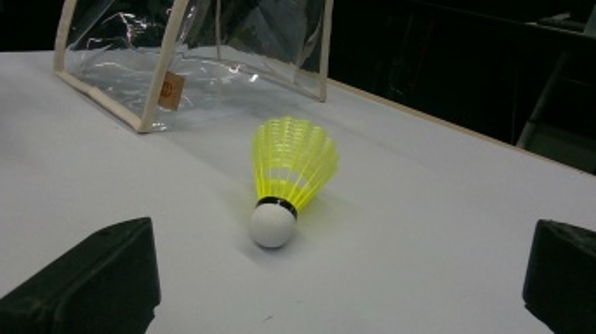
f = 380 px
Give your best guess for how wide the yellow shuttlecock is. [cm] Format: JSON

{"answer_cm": 4.5}

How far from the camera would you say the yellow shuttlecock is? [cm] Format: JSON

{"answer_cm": 23.9}

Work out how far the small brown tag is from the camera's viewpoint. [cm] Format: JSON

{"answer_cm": 33.4}

